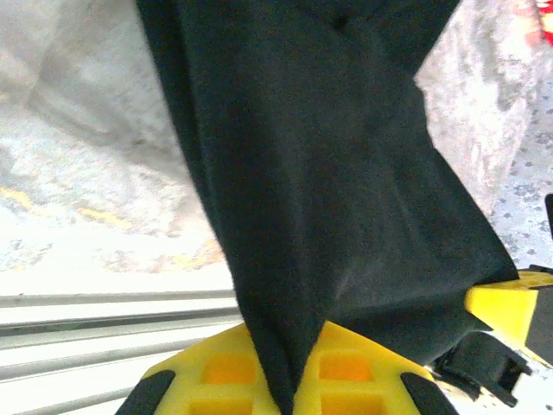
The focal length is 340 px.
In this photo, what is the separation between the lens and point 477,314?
223 millimetres

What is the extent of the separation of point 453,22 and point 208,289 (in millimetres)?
352

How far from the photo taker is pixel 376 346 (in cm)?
7.2

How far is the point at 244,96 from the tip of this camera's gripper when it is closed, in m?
0.08

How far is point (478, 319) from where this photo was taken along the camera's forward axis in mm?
229

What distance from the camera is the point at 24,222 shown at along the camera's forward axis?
0.15 m

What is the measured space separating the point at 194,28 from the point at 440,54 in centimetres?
30.4

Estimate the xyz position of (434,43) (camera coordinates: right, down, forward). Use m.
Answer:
(0.136, -0.146, 0.298)

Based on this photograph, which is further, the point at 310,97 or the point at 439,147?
the point at 439,147

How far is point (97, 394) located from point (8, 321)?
7.7cm

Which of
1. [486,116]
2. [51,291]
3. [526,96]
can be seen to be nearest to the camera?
[51,291]

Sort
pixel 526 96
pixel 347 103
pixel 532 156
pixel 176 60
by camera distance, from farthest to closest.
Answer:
1. pixel 532 156
2. pixel 526 96
3. pixel 347 103
4. pixel 176 60

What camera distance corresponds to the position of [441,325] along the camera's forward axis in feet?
0.70

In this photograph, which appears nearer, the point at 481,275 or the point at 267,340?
the point at 267,340

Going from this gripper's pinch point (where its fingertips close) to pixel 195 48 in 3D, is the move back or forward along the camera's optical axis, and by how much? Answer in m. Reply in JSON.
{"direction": "forward", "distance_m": 0.037}

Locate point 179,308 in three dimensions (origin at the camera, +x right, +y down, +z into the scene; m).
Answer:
(-0.067, 0.066, 0.224)

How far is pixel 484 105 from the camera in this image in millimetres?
470

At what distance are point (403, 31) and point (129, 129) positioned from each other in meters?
0.23

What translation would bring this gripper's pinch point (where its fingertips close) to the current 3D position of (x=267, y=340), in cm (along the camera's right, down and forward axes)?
(-0.4, -0.7, -2.0)

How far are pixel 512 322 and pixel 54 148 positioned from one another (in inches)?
10.67

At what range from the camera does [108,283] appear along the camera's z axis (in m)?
0.19

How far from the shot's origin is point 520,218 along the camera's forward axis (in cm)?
70.5

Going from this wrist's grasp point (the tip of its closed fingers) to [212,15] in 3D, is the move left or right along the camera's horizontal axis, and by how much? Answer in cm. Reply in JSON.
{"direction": "left", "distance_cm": 2.9}

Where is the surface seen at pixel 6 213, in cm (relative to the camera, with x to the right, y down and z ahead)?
(-11.9, 0.3, 14.5)

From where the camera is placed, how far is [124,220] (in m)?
0.18

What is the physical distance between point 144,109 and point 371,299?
154 mm

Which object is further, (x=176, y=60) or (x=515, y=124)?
(x=515, y=124)
